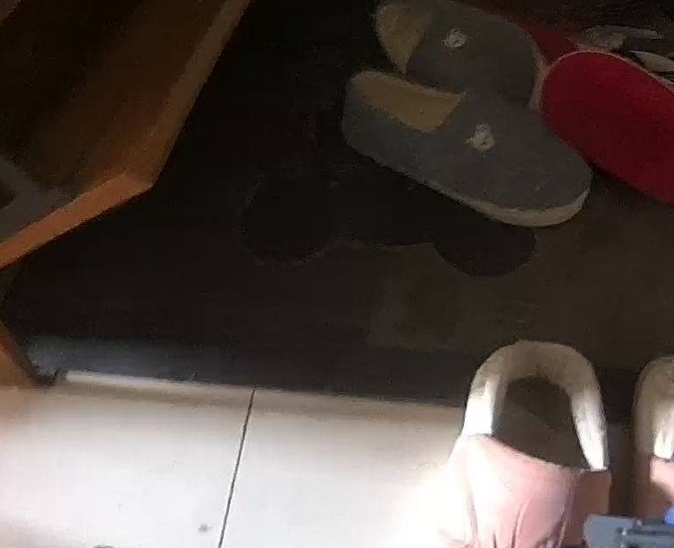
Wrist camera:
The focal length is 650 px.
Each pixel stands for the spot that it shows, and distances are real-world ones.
Q: Estimate the distance that separates point (176, 280) and point (263, 437). Roughly is fine. Write numbers in words.
A: eighteen centimetres
Q: Along the viewing direction, how far away is point (151, 452)? Roughly is fine. Write numbers in words.
A: forty-eight centimetres
Q: I want to know how far point (667, 171) is from the camera. Roughly is fine. Write numbers in words.
A: fifty-six centimetres
Q: How far would I have to move to get from point (373, 209) to point (667, 171) in a straight line? Roughly is fine. Write numbers in words.
A: twenty-nine centimetres
Q: I need the actual distance from point (147, 350) to point (173, 173), not the on-screen one. Roughly is fine. Write numbers in words.
A: twenty-two centimetres
Q: Which is the more distant of point (263, 437) and point (173, 173)?
A: point (173, 173)
Q: Tell me the distance from the camera to point (176, 280). Roughly is fine. Write numbers in words.
A: fifty-nine centimetres
Q: What's the camera's distance to point (373, 209)? Roughly is fine. Write numbers in words.
A: sixty-two centimetres
